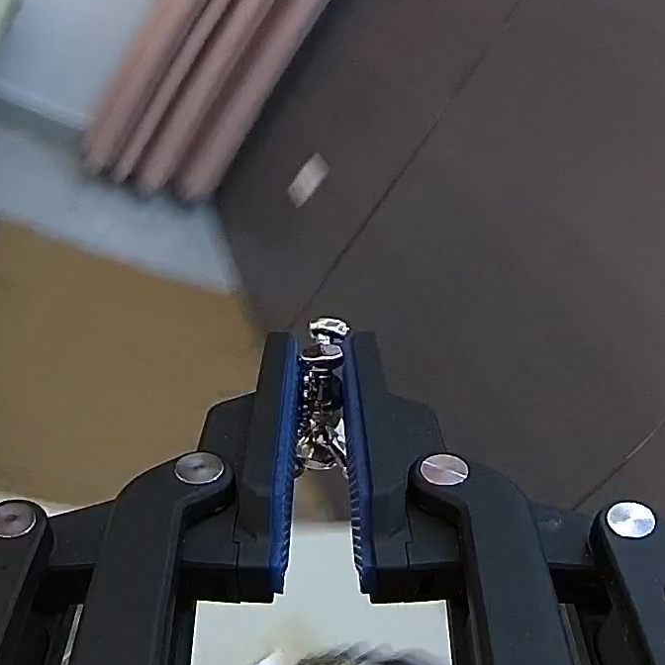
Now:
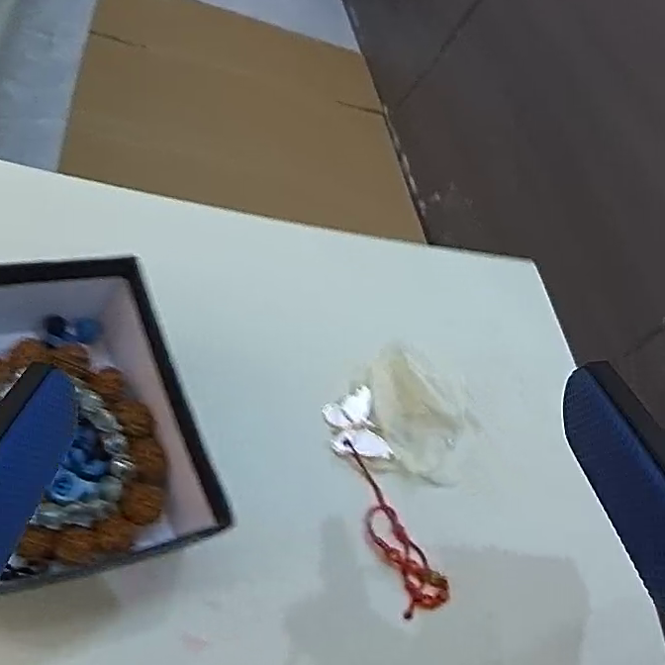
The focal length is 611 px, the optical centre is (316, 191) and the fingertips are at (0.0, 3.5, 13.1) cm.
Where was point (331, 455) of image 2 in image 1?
out of view
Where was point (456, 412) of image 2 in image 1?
[346, 654]
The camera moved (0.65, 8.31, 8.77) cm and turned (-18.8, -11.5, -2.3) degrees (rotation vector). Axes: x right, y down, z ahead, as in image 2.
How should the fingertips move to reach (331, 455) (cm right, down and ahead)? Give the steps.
Match in image 1: out of view, so can't triangulate
Depth ≈ 28.9 cm
Right of the camera ≈ 0.7 cm
Down from the camera ≈ 13.4 cm
Offset = (right, down, depth) − fingertips = (0.7, 13.4, 28.9) − (0.0, 3.5, 13.1) = (0.7, 9.9, 15.8) cm
Between the fingers? no
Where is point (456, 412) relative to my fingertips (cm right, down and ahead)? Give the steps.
Match in image 1: (346, 654)
Lens distortion: too large to triangulate
Depth ≈ 33.9 cm
Right of the camera ≈ 8.3 cm
Down from the camera ≈ 13.1 cm
Offset = (right, down, depth) − fingertips = (8.3, 13.1, 33.9) − (0.0, 3.5, 13.1) = (8.3, 9.6, 20.8) cm
Between the fingers? no
